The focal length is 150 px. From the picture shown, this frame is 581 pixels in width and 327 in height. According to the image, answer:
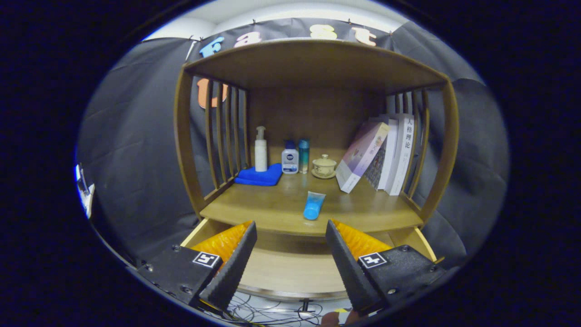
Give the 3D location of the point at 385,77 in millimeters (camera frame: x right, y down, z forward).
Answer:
(235, -261, 248)

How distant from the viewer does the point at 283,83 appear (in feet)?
1.351

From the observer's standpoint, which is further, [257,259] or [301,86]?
[301,86]

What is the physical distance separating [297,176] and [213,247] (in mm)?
445

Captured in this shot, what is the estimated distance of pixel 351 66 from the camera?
24.0 centimetres

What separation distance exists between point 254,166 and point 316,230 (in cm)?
40.5

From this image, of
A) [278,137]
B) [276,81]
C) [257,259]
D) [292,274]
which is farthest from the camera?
[278,137]

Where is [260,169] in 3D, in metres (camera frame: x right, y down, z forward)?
(-0.123, 0.016, 0.517)

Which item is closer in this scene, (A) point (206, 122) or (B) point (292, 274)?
(B) point (292, 274)

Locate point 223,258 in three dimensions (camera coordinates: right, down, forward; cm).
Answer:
(-4.8, 7.2, 6.9)

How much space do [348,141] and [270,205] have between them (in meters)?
0.385

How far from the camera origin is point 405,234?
0.230 meters

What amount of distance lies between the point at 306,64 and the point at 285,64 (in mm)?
49

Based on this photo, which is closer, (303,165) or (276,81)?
(276,81)

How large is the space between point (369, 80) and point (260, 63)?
0.295 m

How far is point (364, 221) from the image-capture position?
260 millimetres

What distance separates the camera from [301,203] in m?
0.343

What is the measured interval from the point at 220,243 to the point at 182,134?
9.47 inches

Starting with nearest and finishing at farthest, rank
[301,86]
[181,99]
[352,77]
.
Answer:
[181,99]
[352,77]
[301,86]

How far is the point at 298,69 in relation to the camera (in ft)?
0.948

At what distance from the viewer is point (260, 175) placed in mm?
450

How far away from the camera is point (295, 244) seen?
1.060 ft

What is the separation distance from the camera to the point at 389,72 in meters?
0.213
